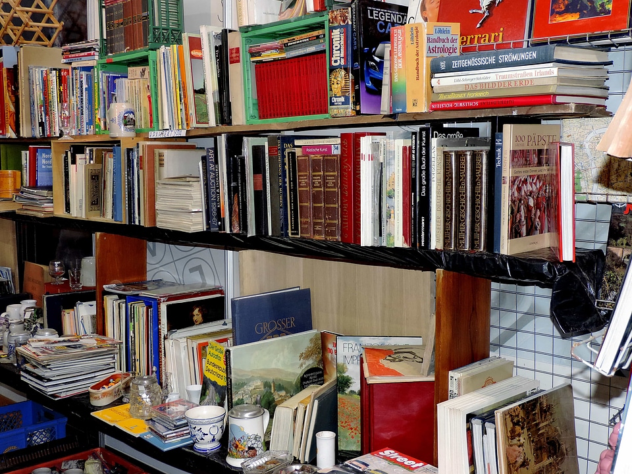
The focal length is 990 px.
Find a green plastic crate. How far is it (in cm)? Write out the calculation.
Location: (272, 35)
Edges: (250, 124), (297, 17)
Size in pixels = √((297 − 250)² + (124 − 17)²) = 117 px
Physical size ≈ 29.0 cm
Distance from the camera = focal length × physical size / size in pixels = 990 × 29.0 / 117 = 245.4 cm
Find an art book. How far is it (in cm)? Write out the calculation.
Location: (528, 189)
Edges: (526, 251), (529, 125)
Size in pixels = √((529 − 526)² + (251 − 125)²) = 126 px
Physical size ≈ 26.1 cm
Distance from the camera = focal length × physical size / size in pixels = 990 × 26.1 / 126 = 205.1 cm
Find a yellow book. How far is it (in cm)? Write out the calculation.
Location: (422, 56)
Edges: (408, 112), (437, 22)
Size in pixels = √((437 − 408)² + (112 − 22)²) = 95 px
Physical size ≈ 20.1 cm
Distance from the camera = focal length × physical size / size in pixels = 990 × 20.1 / 95 = 209.5 cm
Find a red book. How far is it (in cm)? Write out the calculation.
Location: (515, 102)
Edges: (430, 105), (605, 99)
Size in pixels = √((605 − 430)² + (105 − 99)²) = 175 px
Physical size ≈ 34.9 cm
Distance from the camera = focal length × physical size / size in pixels = 990 × 34.9 / 175 = 197.4 cm
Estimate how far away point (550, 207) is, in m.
2.08
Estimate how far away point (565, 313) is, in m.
2.02
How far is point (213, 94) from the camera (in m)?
2.58
